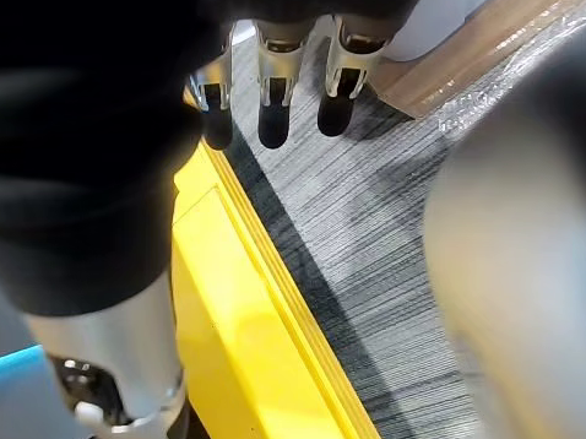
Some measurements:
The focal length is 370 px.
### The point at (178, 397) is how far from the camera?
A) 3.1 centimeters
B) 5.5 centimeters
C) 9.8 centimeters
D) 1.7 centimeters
C)

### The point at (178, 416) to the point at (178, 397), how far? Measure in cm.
0.6 centimeters

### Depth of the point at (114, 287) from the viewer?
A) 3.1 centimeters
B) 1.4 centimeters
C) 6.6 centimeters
C)

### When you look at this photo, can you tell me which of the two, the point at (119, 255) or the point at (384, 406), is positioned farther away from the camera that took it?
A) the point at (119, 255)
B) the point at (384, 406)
B)

